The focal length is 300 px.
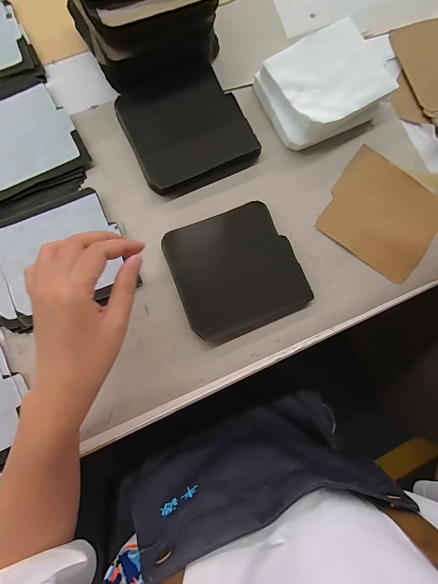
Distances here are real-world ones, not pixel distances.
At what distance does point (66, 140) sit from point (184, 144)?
0.140 m

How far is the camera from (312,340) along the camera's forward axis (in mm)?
343

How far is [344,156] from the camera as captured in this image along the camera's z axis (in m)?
0.380

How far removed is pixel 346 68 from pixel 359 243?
20.7 cm

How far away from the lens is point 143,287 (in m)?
0.344

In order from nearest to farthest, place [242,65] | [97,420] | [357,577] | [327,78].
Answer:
[357,577], [97,420], [327,78], [242,65]

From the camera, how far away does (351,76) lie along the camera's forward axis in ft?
1.151

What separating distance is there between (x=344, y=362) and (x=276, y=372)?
0.864 m

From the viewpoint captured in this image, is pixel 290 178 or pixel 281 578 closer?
pixel 281 578

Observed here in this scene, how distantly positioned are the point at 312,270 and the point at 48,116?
36.5cm

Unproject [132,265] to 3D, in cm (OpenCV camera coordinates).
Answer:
(-7.3, -2.2, 25.1)

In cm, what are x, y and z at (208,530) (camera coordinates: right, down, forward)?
(-0.8, 18.4, 23.0)

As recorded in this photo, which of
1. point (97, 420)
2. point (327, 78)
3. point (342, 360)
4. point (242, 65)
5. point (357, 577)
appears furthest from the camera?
point (342, 360)

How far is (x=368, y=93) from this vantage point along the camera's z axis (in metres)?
0.347

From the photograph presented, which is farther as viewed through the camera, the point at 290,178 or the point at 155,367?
the point at 290,178

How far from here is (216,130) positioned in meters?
0.362

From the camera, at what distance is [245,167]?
1.210 feet

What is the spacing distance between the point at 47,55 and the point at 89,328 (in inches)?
15.05

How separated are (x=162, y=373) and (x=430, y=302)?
0.618 meters

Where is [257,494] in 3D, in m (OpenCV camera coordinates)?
(0.034, 0.176, 0.260)

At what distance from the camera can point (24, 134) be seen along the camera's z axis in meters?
0.352

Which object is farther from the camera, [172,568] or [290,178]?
[290,178]

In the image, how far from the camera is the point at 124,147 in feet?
1.187
